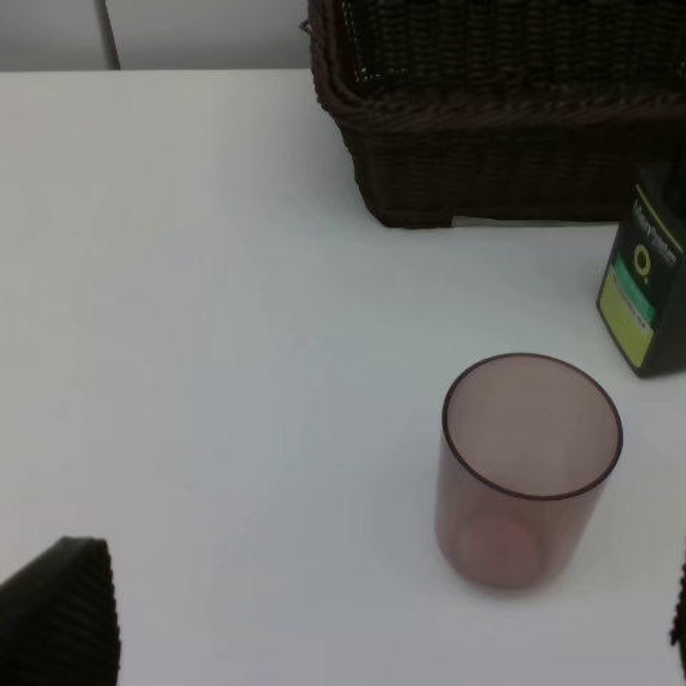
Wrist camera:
If a text caption were centered exactly between the dark bottle seen at column 685, row 243 and the cup, on which side of the caption would the dark bottle seen at column 685, row 243 be: right or left?
A. left
B. right
B. right
A tray lid slides in from the camera's right side. Which is hidden first: the cup or the dark bottle seen at column 685, row 243?
A. the cup
B. the dark bottle
B. the dark bottle
